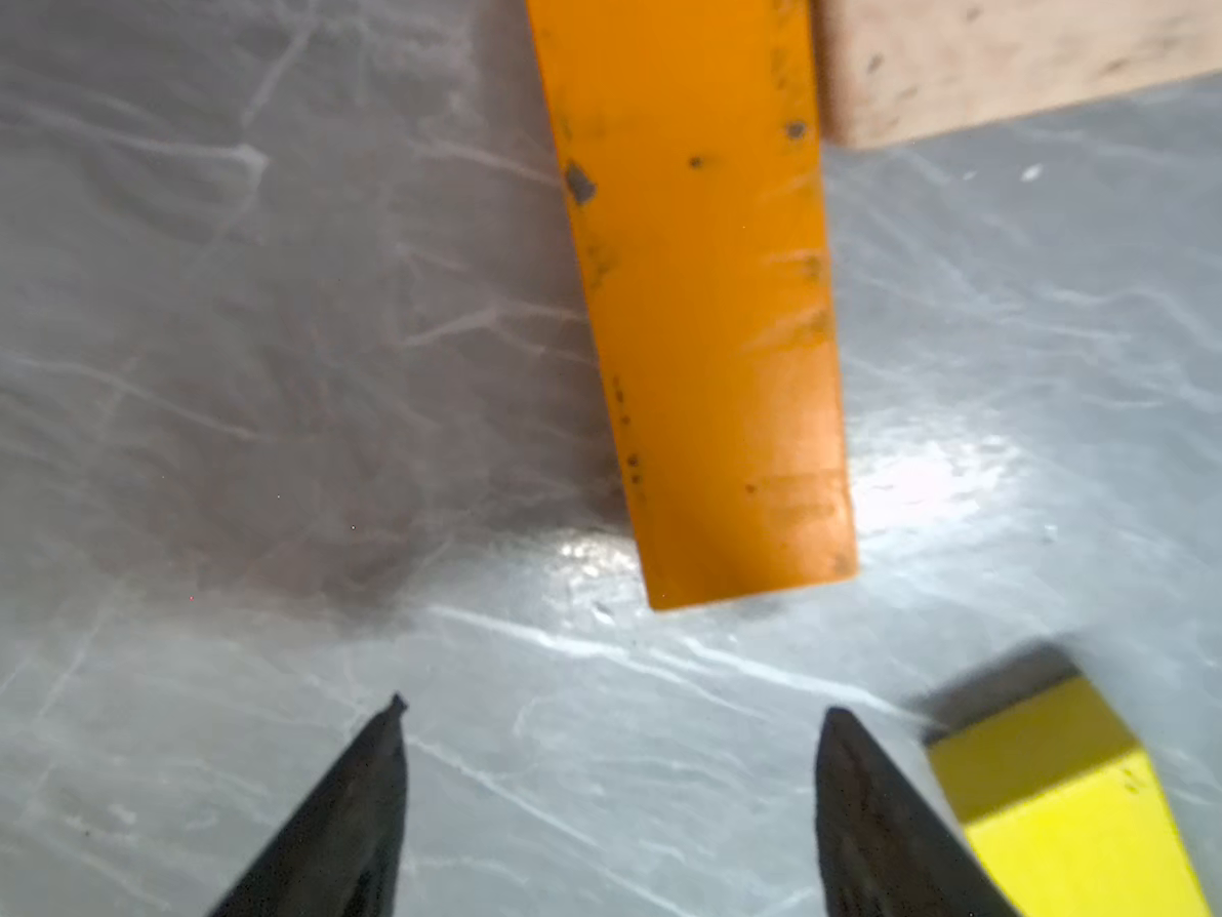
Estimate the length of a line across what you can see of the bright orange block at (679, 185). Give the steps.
Physical span ≈ 2.7 cm
Edge pixels: (569, 204), (818, 163)
Apparent span = √((818 - 569)² + (204 - 163)²) = 252 px
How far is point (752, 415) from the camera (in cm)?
8.4
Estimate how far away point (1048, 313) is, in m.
0.10
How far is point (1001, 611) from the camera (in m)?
0.11
